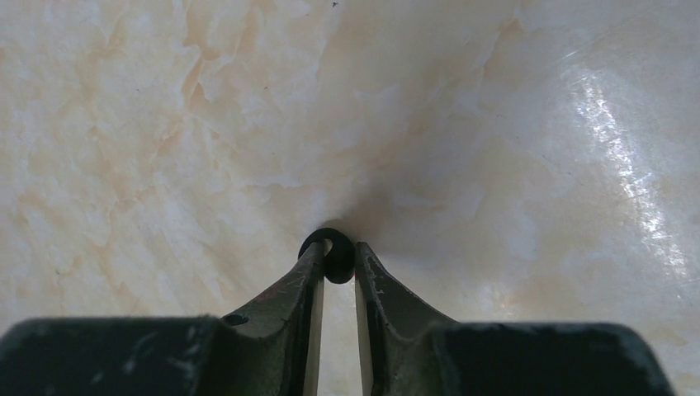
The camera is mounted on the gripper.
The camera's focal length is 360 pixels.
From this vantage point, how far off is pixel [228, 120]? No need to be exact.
approx. 16 cm
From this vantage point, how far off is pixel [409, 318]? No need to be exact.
approx. 7 cm
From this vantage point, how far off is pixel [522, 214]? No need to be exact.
approx. 13 cm
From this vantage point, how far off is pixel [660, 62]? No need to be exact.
approx. 10 cm
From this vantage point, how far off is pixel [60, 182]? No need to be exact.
approx. 23 cm
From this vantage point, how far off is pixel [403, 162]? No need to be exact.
approx. 14 cm
